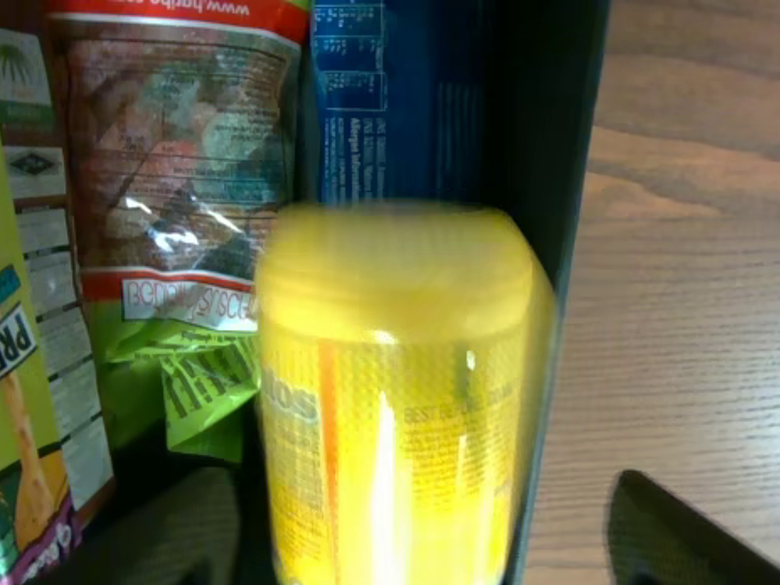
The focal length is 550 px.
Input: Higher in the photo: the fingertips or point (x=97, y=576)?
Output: the fingertips
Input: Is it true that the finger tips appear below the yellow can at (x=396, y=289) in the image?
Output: yes
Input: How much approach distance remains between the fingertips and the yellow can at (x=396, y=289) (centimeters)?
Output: around 1.6 cm
